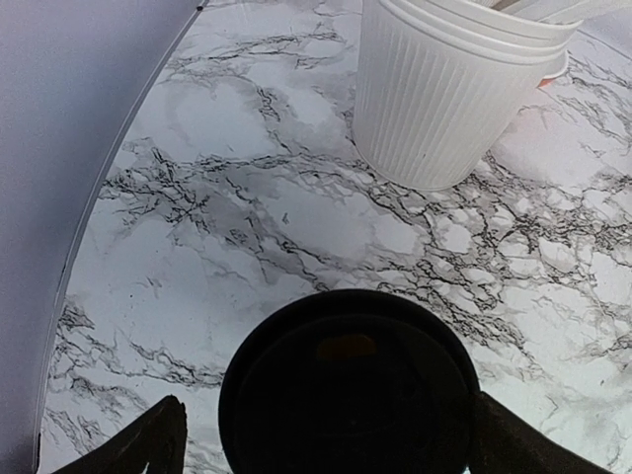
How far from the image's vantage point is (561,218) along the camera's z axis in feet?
0.739

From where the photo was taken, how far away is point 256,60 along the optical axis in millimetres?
275

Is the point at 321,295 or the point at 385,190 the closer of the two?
the point at 321,295

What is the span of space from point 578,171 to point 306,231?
249 mm

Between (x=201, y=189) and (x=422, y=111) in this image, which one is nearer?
(x=422, y=111)

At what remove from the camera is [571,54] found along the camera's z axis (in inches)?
10.93

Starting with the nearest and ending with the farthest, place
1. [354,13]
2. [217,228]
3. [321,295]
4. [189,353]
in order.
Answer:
[321,295]
[189,353]
[217,228]
[354,13]

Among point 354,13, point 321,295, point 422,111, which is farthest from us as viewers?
point 354,13

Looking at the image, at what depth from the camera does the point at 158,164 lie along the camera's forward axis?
0.250m

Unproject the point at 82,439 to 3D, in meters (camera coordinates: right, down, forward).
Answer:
(-0.196, 0.160, 0.191)

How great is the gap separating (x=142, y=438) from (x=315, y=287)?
0.521 ft

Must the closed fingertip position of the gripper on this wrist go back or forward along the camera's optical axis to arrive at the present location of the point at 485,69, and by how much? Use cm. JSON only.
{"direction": "forward", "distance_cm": 2.1}

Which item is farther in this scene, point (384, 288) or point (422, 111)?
point (384, 288)

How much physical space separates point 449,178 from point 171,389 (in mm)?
244

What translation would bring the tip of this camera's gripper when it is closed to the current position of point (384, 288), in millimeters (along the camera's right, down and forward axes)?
(40, -23, 124)

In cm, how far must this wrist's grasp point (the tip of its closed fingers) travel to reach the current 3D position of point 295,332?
2.9

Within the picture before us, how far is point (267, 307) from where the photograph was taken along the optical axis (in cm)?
21.6

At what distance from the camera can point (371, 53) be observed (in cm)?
15.2

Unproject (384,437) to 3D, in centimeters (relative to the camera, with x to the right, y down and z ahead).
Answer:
(1.8, 5.7, 8.6)

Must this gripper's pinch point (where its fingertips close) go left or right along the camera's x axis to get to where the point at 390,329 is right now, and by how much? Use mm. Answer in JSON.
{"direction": "right", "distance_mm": 19}

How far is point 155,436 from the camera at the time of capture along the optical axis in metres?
0.074

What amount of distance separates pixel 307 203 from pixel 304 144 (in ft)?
0.162

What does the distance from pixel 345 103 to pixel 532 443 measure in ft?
0.847

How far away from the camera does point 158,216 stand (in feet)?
0.778

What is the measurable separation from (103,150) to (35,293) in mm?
157

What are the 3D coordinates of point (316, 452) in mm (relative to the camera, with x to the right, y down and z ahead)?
(-2, 62, 85)

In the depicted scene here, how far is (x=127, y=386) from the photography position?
20.4cm
